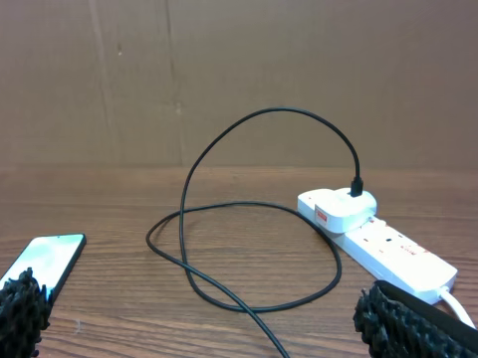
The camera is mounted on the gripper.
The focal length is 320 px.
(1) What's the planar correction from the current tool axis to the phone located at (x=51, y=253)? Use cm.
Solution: It's 20.5 cm left and 18.5 cm down.
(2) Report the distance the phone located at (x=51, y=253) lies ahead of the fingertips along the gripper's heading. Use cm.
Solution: 25.8 cm or so.
